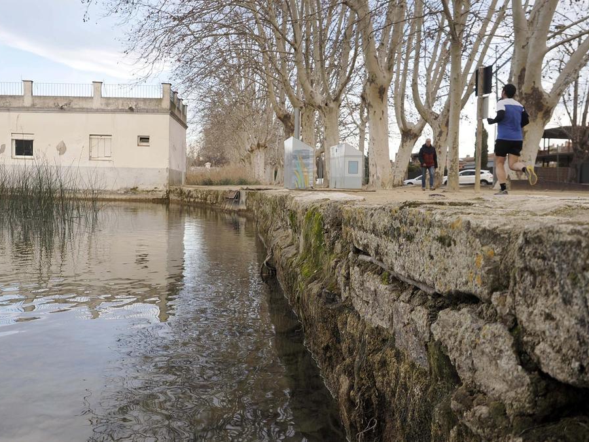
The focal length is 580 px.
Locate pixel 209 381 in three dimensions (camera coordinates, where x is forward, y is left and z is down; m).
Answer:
(3.17, 0.47, 0.89)

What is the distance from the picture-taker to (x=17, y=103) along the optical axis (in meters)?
24.2

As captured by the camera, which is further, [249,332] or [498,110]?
[498,110]

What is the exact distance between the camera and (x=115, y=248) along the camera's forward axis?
796cm

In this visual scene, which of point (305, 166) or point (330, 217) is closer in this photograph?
point (330, 217)

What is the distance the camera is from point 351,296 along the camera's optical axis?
292 centimetres

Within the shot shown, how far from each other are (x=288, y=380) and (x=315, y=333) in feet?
1.27

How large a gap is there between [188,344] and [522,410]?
279cm

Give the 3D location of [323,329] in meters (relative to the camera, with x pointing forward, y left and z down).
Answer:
(3.36, -0.17, 0.63)

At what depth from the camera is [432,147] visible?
1688 centimetres

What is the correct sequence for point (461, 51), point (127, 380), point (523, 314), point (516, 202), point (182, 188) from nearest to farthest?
point (523, 314) < point (516, 202) < point (127, 380) < point (461, 51) < point (182, 188)

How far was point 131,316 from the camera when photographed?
4.41 metres

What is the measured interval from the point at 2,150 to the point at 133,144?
5689 millimetres

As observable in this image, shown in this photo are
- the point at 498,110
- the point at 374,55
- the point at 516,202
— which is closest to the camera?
the point at 516,202

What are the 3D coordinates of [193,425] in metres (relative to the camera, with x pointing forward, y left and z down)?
(2.64, 0.47, 0.95)

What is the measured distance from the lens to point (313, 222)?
425 centimetres

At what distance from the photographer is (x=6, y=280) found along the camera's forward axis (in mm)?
5449

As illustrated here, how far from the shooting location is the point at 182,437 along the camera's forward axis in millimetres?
2530

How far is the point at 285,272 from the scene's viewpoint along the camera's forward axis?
16.8 feet

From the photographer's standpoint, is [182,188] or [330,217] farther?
[182,188]

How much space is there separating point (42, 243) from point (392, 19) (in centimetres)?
883

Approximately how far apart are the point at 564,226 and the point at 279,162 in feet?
99.8

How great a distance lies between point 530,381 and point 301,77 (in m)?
14.2
